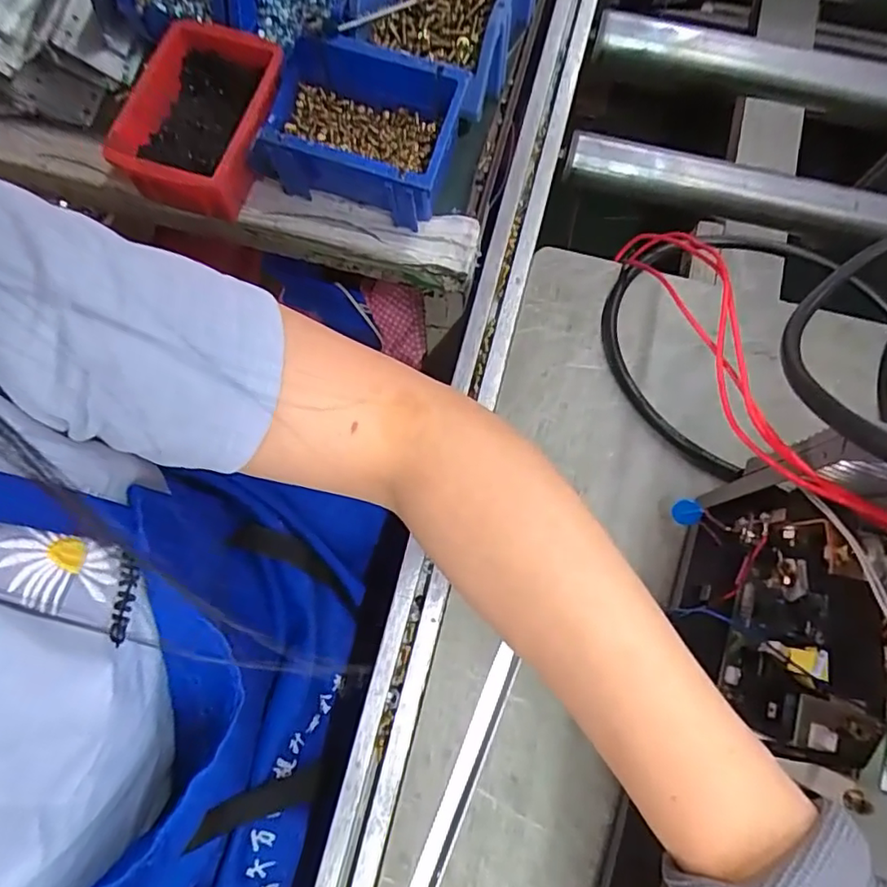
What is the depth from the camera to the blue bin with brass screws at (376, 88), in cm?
46.7
